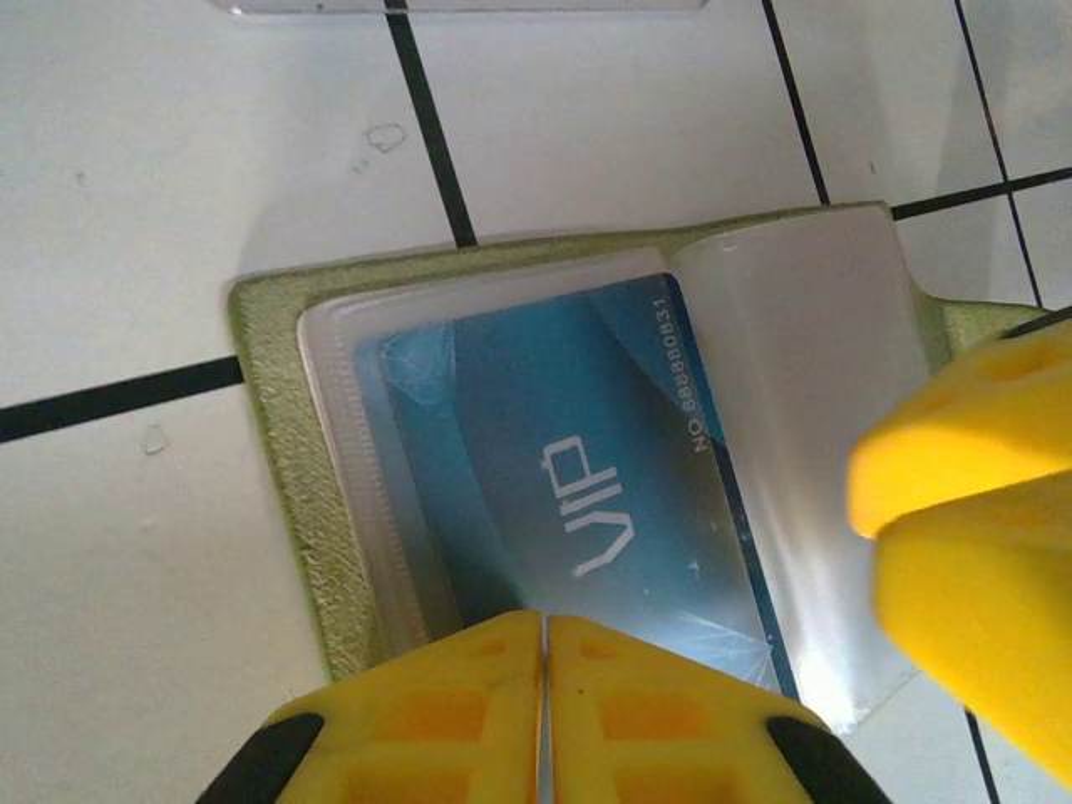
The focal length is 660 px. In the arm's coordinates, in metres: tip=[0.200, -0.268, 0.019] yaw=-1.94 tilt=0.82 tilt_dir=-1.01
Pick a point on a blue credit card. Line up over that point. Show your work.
Blue credit card: pixel (553, 453)
Where the gripper would land: (503, 634)
Offset right in the image ≈ 0.002 m
Offset up in the image ≈ 0.028 m
Image right, in the arm's axes = (cos(yaw), sin(yaw)) = (cos(-1.94), sin(-1.94)) = (-0.361, -0.933)
Image up, in the arm's axes = (-sin(yaw), cos(yaw)) = (0.933, -0.361)
Move = offset right · image right + offset up · image up = 0.002 · (-0.361, -0.933) + 0.028 · (0.933, -0.361) = (0.025, -0.012) m
Target = tip + move = (0.200, -0.268) + (0.025, -0.012) = (0.225, -0.280) m
Length of the move = √(0.025² + (-0.012)²) = 0.028 m
Lined up before moving (within 0.02 m)? 0.028 ≥ 0.02, so no
